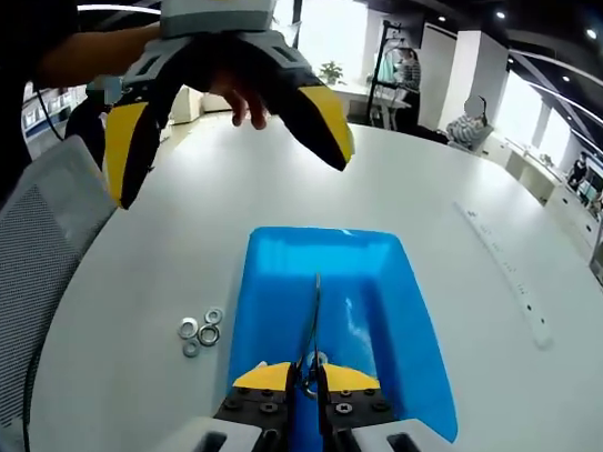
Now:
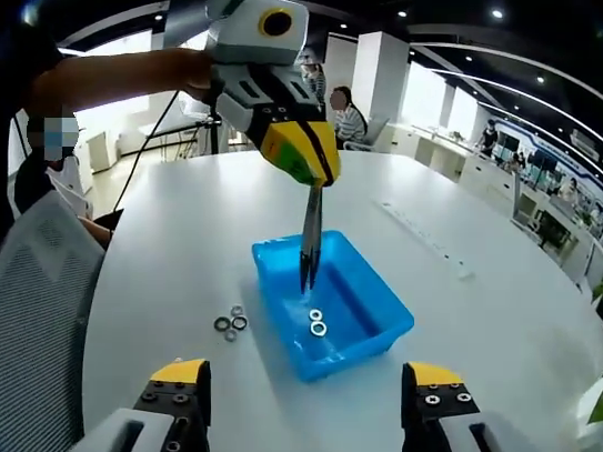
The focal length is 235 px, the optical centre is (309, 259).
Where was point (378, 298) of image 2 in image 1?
[421, 368]
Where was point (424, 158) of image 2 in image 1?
[514, 173]
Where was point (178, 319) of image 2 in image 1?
[147, 303]
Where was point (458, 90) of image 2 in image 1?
[553, 111]
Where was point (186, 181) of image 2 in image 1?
[239, 140]
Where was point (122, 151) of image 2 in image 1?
[206, 108]
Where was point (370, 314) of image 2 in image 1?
[401, 383]
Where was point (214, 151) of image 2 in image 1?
hidden
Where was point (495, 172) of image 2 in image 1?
[579, 210]
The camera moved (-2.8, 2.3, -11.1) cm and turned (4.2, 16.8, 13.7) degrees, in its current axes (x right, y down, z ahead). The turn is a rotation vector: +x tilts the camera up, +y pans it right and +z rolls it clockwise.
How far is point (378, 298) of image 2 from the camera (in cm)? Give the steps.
In image 1: (421, 368)
Lens distortion: too large to triangulate
Depth ≈ 25.5 cm
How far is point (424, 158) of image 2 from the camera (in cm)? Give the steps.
In image 1: (514, 173)
Lens distortion: too large to triangulate
Depth ≈ 272.6 cm
